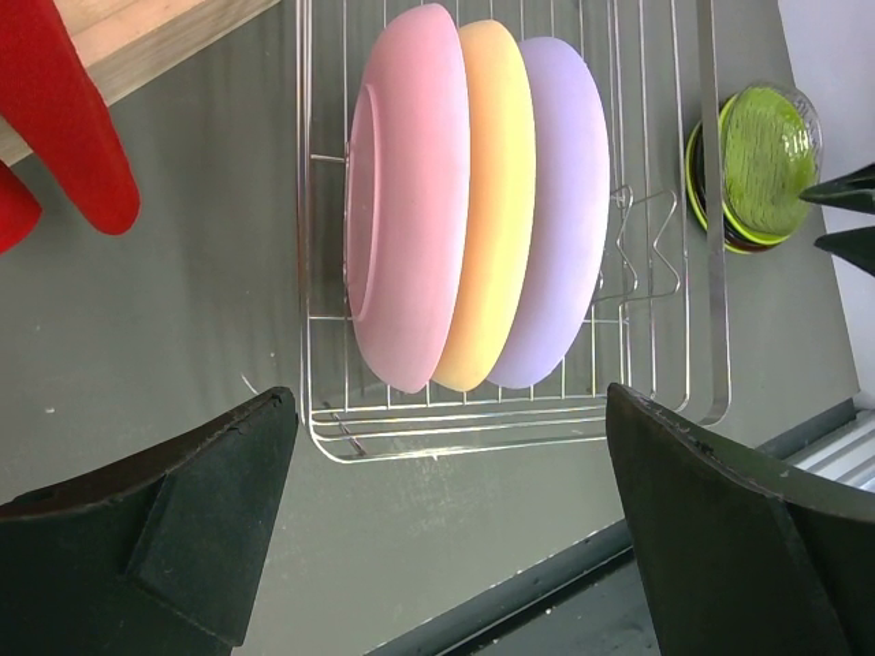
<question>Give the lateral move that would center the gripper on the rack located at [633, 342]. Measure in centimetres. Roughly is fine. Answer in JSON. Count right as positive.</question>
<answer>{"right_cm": 17}</answer>
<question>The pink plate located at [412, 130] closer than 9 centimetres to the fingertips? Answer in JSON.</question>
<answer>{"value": false}</answer>
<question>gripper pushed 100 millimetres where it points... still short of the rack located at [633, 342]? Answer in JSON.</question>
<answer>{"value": true}</answer>
